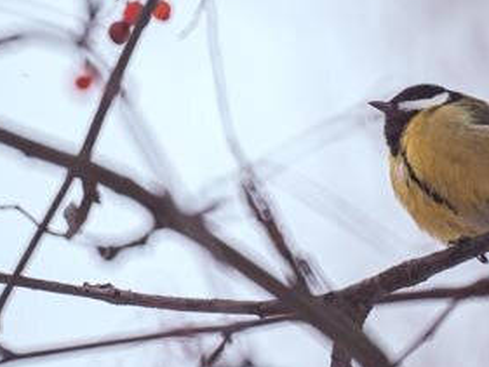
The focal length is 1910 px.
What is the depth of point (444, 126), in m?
1.06
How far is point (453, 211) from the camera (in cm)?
103.9
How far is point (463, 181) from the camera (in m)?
1.03
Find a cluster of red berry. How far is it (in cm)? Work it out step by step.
Pixel: (120, 37)
Opposite edges: (73, 84), (162, 0)
Size in pixels = √((162 − 73)² + (84 − 0)²) = 122 px
Actual size ≈ 5.2 cm
Distance = focal length × actual size / size in pixels = 1910 × 5.2 / 122 = 81.4 cm
